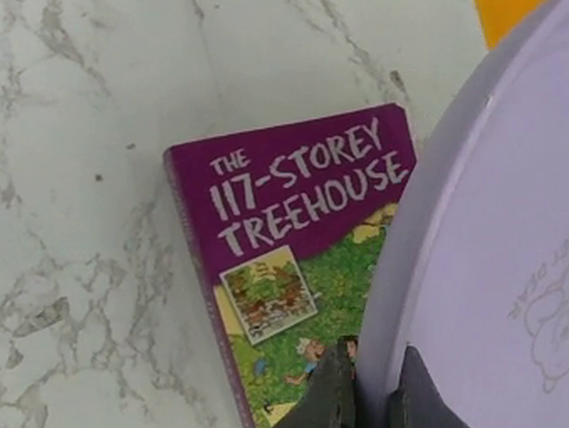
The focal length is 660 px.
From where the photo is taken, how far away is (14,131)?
12.93 inches

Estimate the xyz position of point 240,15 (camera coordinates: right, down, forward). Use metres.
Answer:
(-0.022, -0.108, 0.379)

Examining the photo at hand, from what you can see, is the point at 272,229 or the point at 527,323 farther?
the point at 272,229

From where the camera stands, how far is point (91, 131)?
1.116 ft

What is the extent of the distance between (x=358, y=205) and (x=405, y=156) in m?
0.039

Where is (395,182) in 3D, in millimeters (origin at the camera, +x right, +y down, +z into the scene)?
(61, -17, 360)

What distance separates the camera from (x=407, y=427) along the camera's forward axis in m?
0.091

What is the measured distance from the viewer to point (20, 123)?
0.330 metres

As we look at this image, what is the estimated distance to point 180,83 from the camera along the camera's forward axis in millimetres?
360

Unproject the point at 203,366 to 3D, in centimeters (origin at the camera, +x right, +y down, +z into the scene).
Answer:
(-4.0, 7.7, 33.5)

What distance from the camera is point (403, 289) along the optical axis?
111 mm

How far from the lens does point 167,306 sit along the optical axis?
0.335m

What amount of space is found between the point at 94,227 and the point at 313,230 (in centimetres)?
10.5

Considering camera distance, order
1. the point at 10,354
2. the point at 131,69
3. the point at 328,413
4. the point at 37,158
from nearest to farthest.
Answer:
the point at 328,413, the point at 10,354, the point at 37,158, the point at 131,69

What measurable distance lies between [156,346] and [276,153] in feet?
0.370

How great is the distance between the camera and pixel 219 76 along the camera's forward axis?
36.8cm

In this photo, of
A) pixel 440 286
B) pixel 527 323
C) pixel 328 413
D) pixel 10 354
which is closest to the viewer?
pixel 328 413

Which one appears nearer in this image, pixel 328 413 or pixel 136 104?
pixel 328 413

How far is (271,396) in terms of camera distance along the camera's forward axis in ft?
1.048

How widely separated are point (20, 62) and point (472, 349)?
10.44 inches

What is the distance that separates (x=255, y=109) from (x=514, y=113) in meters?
0.236

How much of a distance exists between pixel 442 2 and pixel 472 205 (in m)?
0.319

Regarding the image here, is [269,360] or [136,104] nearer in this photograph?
[269,360]
